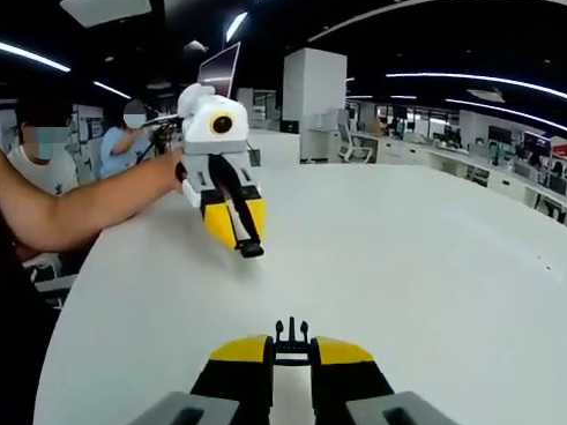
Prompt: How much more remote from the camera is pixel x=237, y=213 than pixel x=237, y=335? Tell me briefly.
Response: The gap is 98mm.

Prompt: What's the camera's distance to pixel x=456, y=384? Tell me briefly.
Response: The camera is 101mm from pixel x=456, y=384.

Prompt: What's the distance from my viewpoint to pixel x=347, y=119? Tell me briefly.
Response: About 3729mm.

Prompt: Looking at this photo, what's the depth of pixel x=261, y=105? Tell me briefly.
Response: Roughly 5787mm from the viewpoint.

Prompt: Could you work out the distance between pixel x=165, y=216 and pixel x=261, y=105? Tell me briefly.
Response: That's roughly 6099mm.

